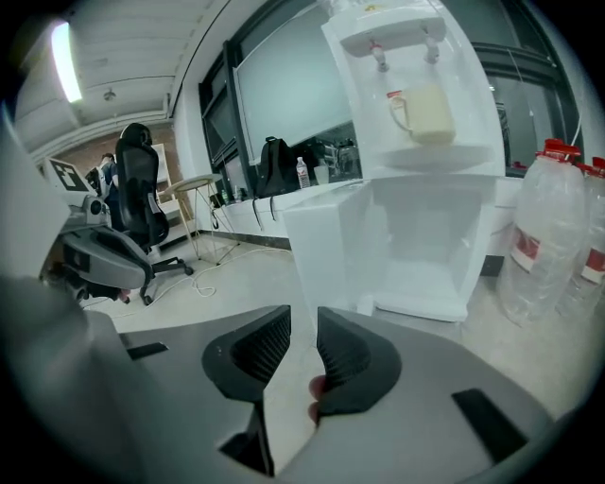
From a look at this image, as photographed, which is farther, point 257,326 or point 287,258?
point 287,258

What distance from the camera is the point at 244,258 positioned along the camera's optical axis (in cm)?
103.8

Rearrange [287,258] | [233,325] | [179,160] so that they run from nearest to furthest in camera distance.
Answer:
[233,325] → [287,258] → [179,160]

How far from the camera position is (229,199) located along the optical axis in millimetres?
1961

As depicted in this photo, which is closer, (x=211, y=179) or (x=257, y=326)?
(x=257, y=326)

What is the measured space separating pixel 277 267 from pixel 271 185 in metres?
0.607

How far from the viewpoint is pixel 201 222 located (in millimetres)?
2382

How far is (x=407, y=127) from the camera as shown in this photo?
17.1 cm

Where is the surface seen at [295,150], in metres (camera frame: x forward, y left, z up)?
(1.102, 0.066, 0.716)

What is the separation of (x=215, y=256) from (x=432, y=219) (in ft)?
4.796

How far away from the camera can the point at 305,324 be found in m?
0.424

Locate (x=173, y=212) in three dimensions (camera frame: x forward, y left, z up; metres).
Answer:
(2.082, 2.387, 0.431)

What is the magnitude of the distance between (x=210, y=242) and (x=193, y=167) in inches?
47.61

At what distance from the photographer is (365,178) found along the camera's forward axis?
0.953 feet

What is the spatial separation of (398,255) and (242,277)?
0.780 meters

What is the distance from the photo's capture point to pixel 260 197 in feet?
3.619

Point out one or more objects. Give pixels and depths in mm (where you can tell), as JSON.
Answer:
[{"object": "bare white cabinet", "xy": [424, 261], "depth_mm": 278}, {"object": "cup", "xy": [423, 114]}, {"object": "water dispenser", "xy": [424, 141]}]

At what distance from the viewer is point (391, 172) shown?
24.9 centimetres
